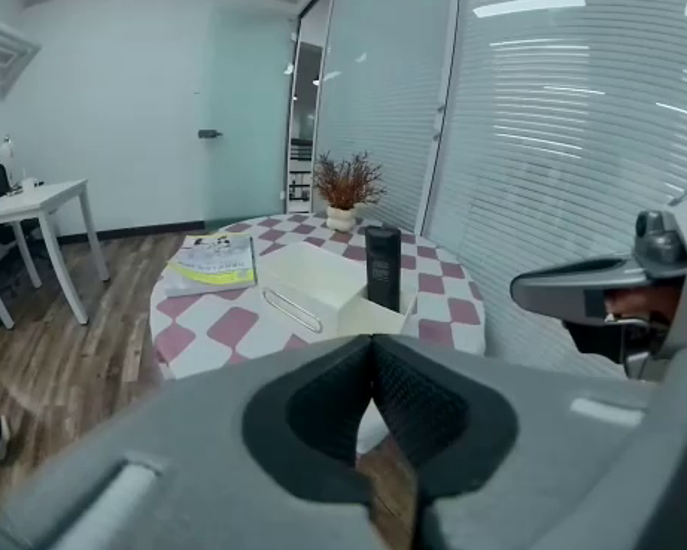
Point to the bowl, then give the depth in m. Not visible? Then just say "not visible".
not visible
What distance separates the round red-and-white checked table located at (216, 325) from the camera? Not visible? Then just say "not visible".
about 0.378 m
